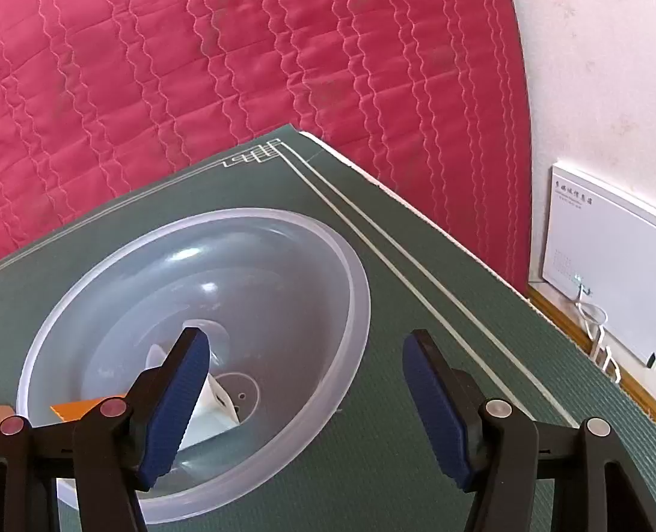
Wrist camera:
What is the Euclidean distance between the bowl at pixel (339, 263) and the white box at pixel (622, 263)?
approx. 70 cm

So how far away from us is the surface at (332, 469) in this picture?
approx. 15 cm

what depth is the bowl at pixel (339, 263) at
approx. 20 cm

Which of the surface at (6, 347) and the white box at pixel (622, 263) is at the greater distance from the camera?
the white box at pixel (622, 263)

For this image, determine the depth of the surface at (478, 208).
approx. 71 cm

